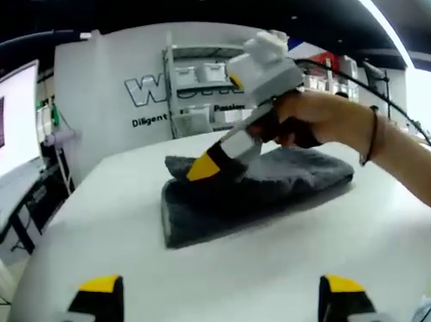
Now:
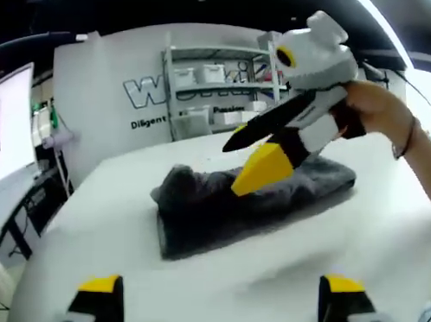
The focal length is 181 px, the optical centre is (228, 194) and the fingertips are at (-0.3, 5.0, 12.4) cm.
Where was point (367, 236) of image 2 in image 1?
[365, 230]
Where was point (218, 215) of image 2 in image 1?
[220, 206]
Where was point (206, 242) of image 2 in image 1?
[208, 233]
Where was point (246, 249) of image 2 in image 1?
[247, 242]
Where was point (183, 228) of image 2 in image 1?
[187, 216]
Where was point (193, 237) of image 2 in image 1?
[196, 227]
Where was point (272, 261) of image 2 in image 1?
[272, 254]
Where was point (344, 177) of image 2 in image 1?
[343, 171]
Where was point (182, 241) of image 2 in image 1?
[186, 229]
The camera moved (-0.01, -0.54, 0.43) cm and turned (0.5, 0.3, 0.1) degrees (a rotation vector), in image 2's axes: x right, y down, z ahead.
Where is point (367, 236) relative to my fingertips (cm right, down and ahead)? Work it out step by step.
Match in image 1: (365, 230)
Lens distortion: too large to triangulate
Depth: about 18.4 cm
Right of the camera: about 18.5 cm
Down from the camera: about 5.6 cm
Offset = (right, down, depth) - fingertips = (18.5, 5.6, 18.4) - (-0.3, 5.0, 12.4) = (18.8, 0.6, 6.0) cm
Is that point where the fingertips would close? no
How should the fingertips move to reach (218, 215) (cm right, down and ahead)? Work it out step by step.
Match in image 1: (220, 206)
Lens distortion: small
Without the rotation = (220, 206) rotated by (-0.5, -0.3, -0.1) degrees = (219, 208)
Parallax in y = 208 - 215 = -7 px, too small to triangulate
Depth: about 21.8 cm
Right of the camera = (x - centre x) * depth / focal length = (218 - 228) * 21.8 / 181 = -1.2 cm
Down from the camera = (y - centre y) * depth / focal length = (215 - 194) * 21.8 / 181 = 2.5 cm
Offset = (right, down, depth) - fingertips = (-1.2, 2.5, 21.8) - (-0.3, 5.0, 12.4) = (-0.9, -2.5, 9.4) cm
Is that point where the fingertips would close? no
